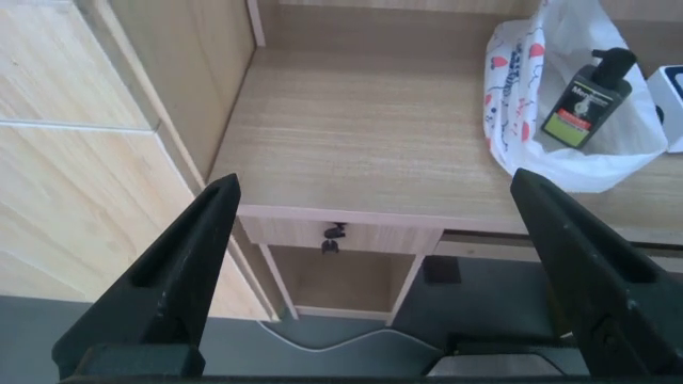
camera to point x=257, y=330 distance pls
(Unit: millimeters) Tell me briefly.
The distance between the lens and point x=257, y=330 is 986 millimeters.

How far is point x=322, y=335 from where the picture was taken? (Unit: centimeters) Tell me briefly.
From the viewpoint of this photo, point x=322, y=335 is 98.1 centimeters away.

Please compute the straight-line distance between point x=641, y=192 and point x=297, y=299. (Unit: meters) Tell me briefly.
As the crow flies, point x=641, y=192 to point x=297, y=299 is 0.737 meters.

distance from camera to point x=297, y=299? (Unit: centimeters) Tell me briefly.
Point x=297, y=299 lies at roughly 92.1 centimeters from the camera.

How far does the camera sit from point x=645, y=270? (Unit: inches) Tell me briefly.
The camera is separated from point x=645, y=270 by 3.3 inches.

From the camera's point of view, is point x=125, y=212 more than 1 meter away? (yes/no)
No

